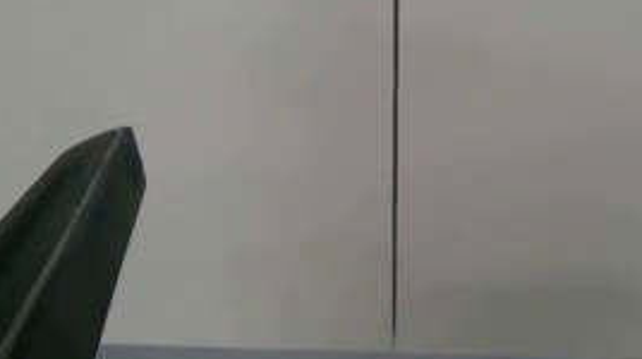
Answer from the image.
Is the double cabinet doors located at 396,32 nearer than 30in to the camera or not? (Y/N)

Y

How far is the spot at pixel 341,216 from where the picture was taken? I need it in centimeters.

54.7cm

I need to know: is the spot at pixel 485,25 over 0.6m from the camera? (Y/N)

N

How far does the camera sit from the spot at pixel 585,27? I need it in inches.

16.3in

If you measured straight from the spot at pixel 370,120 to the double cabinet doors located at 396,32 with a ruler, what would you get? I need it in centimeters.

6.6cm

